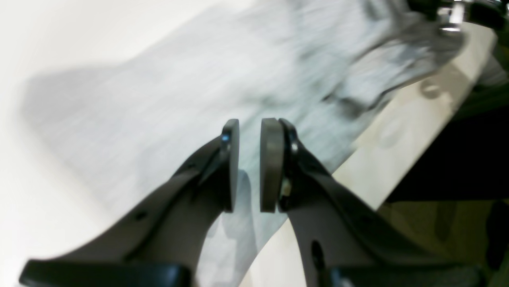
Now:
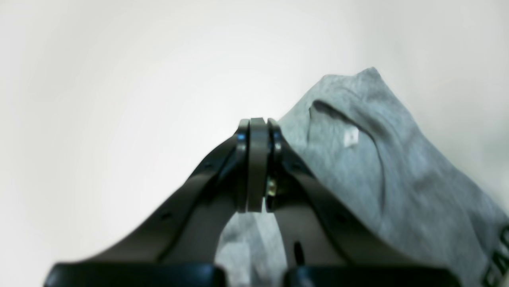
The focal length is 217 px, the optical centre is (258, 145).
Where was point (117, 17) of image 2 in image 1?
out of view
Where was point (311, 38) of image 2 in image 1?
out of view
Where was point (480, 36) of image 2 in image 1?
out of view
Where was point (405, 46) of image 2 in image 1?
out of view
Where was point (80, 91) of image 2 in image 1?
out of view
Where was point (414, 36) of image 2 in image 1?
out of view
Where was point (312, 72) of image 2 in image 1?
out of view
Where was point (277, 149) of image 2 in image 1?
on the gripper
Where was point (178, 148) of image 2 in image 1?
out of view
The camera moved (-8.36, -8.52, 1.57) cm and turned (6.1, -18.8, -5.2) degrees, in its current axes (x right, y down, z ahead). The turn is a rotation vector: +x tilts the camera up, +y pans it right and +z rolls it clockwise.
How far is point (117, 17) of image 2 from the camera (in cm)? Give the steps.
Same point in image 1: out of view, so can't triangulate
Estimated depth: about 25.3 cm
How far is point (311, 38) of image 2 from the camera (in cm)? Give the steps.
Same point in image 1: out of view, so can't triangulate
Estimated depth: about 24.7 cm
